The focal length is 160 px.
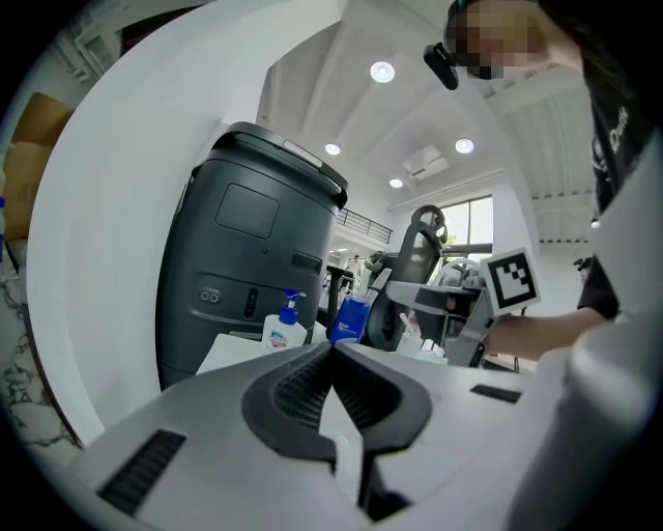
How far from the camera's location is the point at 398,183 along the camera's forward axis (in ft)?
17.85

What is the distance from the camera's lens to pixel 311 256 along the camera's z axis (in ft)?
1.76

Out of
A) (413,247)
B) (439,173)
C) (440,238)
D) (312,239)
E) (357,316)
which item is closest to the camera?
(357,316)

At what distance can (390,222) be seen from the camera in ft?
22.29

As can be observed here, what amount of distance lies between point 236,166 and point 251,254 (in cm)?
26.2

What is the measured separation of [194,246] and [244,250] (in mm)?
140

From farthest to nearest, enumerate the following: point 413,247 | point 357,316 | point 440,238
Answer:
1. point 440,238
2. point 413,247
3. point 357,316

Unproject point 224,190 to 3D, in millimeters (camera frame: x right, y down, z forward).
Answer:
(-295, -206, 356)

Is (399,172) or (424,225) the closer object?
(424,225)

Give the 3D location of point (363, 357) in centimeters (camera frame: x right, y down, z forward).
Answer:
(1.9, 5.5, 8.4)

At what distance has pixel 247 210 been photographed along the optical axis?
0.39 metres

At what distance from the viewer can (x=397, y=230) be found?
21.976 ft

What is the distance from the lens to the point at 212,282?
14.19 inches

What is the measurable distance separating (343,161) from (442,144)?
347.6 cm

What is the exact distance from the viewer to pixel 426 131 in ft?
10.62

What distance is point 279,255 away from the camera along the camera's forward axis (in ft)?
1.51

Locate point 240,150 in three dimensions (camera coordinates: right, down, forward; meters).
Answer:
(-0.269, -0.338, 0.362)

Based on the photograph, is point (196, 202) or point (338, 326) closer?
point (338, 326)

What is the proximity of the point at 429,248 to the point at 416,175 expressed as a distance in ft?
19.23

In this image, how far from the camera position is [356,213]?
20.506 ft

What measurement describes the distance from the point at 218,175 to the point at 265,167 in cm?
14.1

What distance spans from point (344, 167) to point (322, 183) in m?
6.07

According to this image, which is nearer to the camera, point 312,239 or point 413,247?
point 312,239
